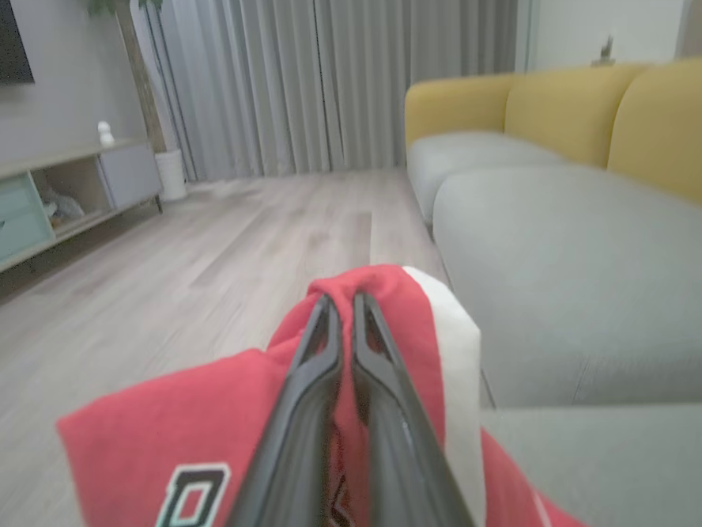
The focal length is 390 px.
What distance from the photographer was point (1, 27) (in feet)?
5.923

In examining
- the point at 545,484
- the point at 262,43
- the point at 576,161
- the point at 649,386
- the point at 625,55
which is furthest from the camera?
the point at 262,43

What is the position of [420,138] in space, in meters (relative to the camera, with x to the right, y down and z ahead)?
(0.428, -0.766, 2.404)

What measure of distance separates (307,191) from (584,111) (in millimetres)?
1857

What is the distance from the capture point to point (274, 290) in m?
1.454

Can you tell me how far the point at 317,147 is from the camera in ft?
11.481

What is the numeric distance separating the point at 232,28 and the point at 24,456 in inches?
130.95

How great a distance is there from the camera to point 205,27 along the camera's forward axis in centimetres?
316.8

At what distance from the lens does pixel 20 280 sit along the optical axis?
177.9 centimetres

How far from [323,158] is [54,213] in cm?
215.0

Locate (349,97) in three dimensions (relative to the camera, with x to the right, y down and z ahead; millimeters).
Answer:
(-14, -1411, 3329)

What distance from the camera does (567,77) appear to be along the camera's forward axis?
66.68 inches

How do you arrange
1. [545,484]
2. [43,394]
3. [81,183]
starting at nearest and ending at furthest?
1. [545,484]
2. [43,394]
3. [81,183]

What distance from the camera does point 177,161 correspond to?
290.6 cm

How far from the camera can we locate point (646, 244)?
0.667m

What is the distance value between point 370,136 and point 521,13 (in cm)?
144.5

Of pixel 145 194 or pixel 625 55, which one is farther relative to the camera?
pixel 145 194

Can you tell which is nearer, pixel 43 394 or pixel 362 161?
pixel 43 394

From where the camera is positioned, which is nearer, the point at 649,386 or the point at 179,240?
the point at 649,386

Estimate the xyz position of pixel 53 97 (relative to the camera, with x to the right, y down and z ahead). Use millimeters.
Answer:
(-1723, -963, 2189)

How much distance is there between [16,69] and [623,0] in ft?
9.547

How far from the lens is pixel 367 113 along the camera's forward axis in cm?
337.3

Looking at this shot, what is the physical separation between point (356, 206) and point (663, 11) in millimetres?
1620
